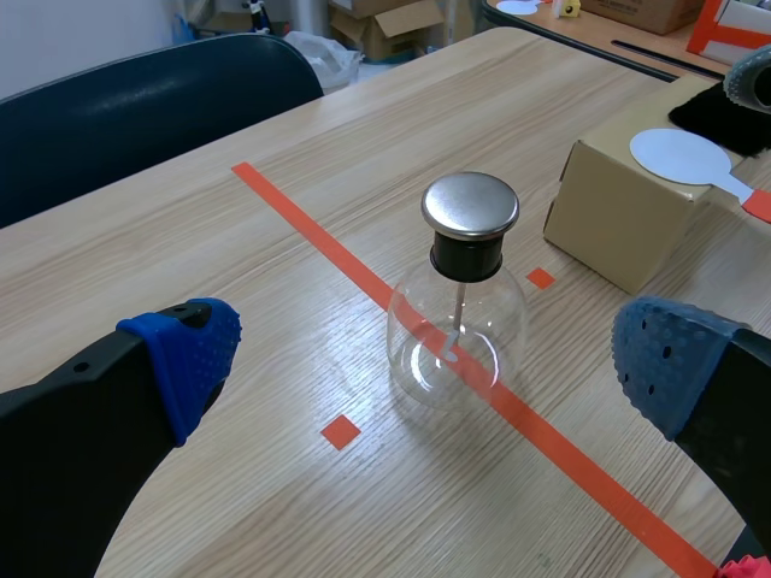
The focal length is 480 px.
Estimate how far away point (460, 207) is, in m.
0.24
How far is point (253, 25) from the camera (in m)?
1.78
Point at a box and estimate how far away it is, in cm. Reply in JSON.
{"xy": [619, 217], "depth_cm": 36.7}
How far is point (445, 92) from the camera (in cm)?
62.4
